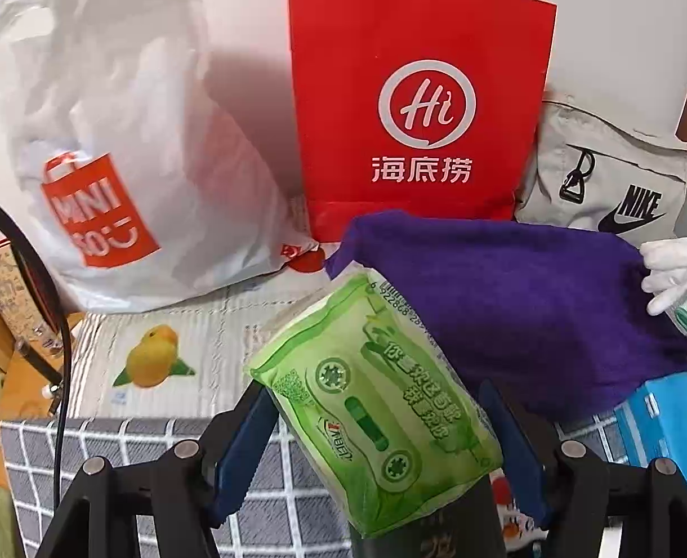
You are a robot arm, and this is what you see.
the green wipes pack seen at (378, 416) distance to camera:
8.6 centimetres
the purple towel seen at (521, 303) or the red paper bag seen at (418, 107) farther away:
the purple towel
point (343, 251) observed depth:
31.6 centimetres
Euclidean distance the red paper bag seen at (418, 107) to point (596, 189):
23.8 centimetres
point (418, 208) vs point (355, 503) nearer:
point (355, 503)
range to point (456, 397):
8.9 centimetres
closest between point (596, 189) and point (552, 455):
point (552, 455)
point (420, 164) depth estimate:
30.9 centimetres
